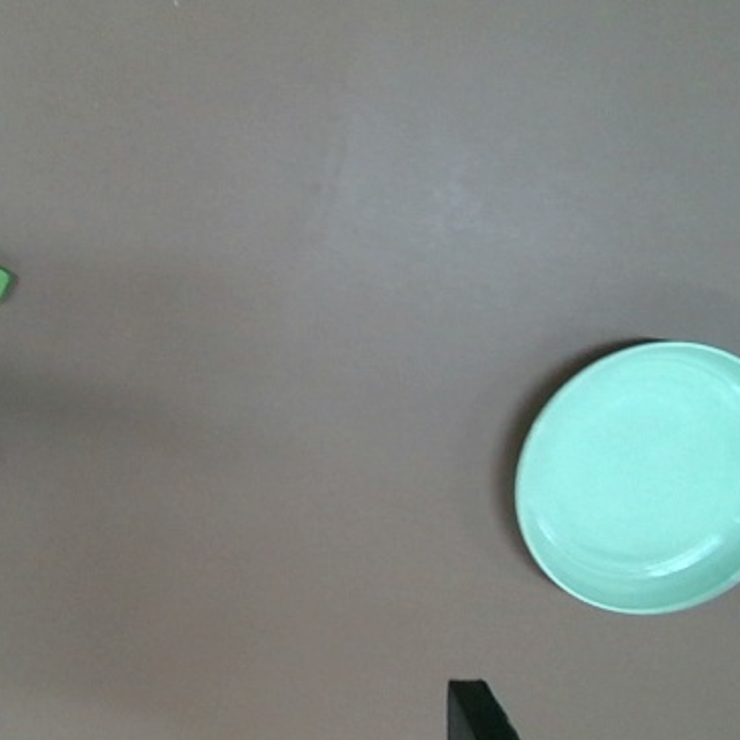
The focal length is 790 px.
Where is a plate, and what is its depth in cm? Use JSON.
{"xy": [661, 463], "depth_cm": 55.7}
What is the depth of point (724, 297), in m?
0.536
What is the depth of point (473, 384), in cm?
54.7
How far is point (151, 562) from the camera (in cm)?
57.4
